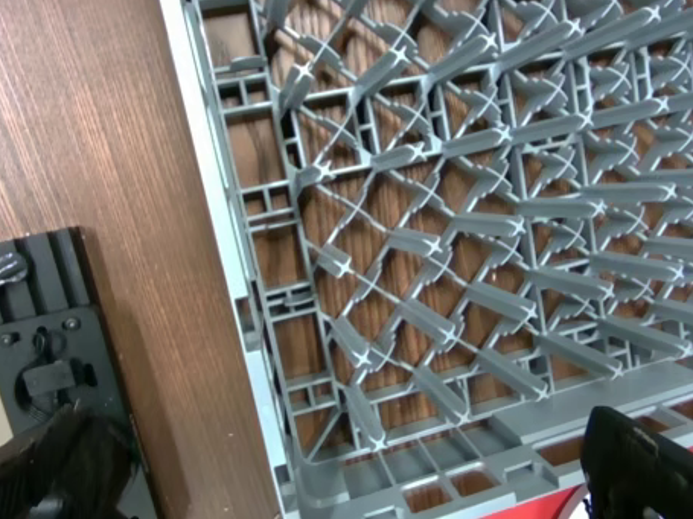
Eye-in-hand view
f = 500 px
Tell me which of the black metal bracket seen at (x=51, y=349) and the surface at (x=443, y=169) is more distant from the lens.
Depth comparison of the black metal bracket seen at (x=51, y=349) and the surface at (x=443, y=169): the farther is the surface at (x=443, y=169).

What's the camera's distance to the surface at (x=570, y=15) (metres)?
The photo places the surface at (x=570, y=15) at a depth of 0.364 meters.

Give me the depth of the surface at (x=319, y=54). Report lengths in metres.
The surface at (x=319, y=54) lies at roughly 0.334 meters from the camera.

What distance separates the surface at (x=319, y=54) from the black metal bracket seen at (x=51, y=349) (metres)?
Between the surface at (x=319, y=54) and the black metal bracket seen at (x=51, y=349), the distance is 0.258 meters.

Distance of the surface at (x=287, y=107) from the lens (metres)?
Looking through the camera, the surface at (x=287, y=107) is about 0.321 meters away.

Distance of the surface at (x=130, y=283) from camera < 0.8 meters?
yep

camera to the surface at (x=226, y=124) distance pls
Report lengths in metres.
From the viewpoint of this photo, the surface at (x=226, y=124) is 0.332 meters away.

